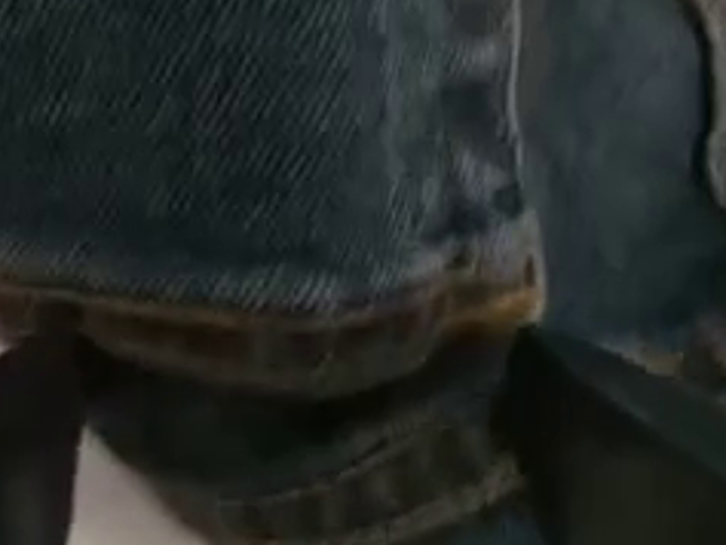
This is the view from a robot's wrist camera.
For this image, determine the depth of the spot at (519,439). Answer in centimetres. about 10.8 centimetres
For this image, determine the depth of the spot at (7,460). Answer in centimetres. about 7.6 centimetres
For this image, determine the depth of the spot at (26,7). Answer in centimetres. about 9.4 centimetres
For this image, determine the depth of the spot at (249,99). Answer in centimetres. about 9.6 centimetres
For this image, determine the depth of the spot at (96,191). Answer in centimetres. about 10.3 centimetres
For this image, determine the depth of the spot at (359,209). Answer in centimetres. about 10.1 centimetres
